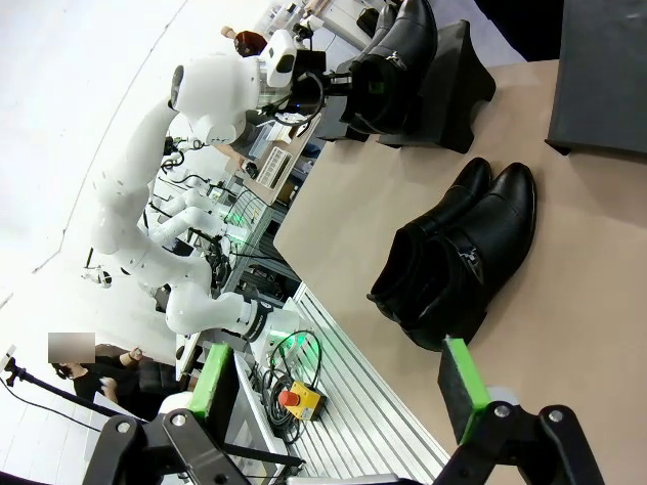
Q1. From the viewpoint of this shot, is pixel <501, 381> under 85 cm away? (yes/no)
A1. yes

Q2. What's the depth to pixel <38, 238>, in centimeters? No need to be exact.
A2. 298

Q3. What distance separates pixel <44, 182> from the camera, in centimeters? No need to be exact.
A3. 286

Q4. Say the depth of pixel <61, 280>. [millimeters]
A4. 3021

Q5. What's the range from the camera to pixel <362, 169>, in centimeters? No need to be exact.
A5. 91

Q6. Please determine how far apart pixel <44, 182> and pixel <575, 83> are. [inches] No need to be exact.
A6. 156

